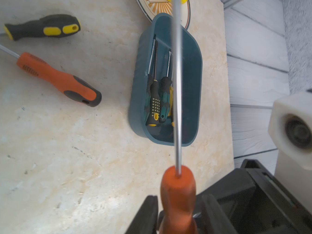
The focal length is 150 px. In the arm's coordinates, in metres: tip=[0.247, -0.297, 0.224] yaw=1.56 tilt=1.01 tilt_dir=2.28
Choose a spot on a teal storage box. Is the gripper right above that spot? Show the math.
Teal storage box: pixel (197, 60)
Where the gripper would land: (67, 159)
Error right in the image ≈ 0.252 m
Error up in the image ≈ 0.204 m
Image right, in the arm's axes = (cos(yaw), sin(yaw)) = (cos(1.56), sin(1.56)) = (0.011, 1.000)
Image up, in the arm's axes = (-sin(yaw), cos(yaw)) = (-1.000, 0.011)
Move = error right * image right + error up * image up = 0.252 * (0.011, 1.000) + 0.204 * (-1.000, 0.011) = (-0.201, 0.254) m
Goal = tip + move = (0.247, -0.297) + (-0.201, 0.254) = (0.046, -0.043) m
Length of the move = sqrt((-0.201)^2 + 0.254^2) = 0.324 m
Lined up (within 0.02 m)? 0.324 >= 0.02, so no
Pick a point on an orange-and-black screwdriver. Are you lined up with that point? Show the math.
Orange-and-black screwdriver: pixel (59, 79)
Where the gripper would land: (67, 159)
Error right in the image ≈ -0.022 m
Error up in the image ≈ 0.102 m
Image right, in the arm's axes = (cos(yaw), sin(yaw)) = (cos(1.56), sin(1.56)) = (0.011, 1.000)
Image up, in the arm's axes = (-sin(yaw), cos(yaw)) = (-1.000, 0.011)
Move = error right * image right + error up * image up = -0.022 * (0.011, 1.000) + 0.102 * (-1.000, 0.011) = (-0.102, -0.021) m
Goal = tip + move = (0.247, -0.297) + (-0.102, -0.021) = (0.145, -0.318) m
Length of the move = sqrt((-0.102)^2 + (-0.021)^2) = 0.104 m
Lined up (within 0.02 m)? 0.104 >= 0.02, so no
